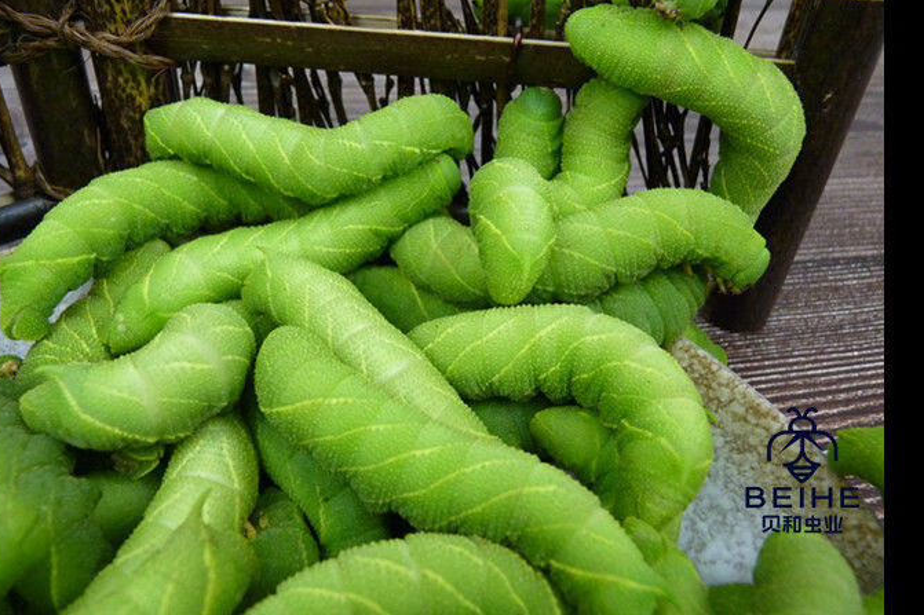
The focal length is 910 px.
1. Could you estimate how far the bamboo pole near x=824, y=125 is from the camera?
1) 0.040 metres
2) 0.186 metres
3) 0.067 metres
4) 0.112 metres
2)
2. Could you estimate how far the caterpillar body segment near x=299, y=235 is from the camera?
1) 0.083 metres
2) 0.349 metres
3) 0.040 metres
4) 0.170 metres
4)
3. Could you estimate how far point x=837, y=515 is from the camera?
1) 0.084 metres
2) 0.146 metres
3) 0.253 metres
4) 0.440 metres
2)
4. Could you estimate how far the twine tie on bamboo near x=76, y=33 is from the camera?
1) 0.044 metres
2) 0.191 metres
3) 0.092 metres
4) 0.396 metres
2)
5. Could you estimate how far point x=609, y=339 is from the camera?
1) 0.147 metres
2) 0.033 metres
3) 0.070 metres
1)
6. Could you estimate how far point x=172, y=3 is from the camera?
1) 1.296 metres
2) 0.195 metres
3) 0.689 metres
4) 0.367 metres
2)
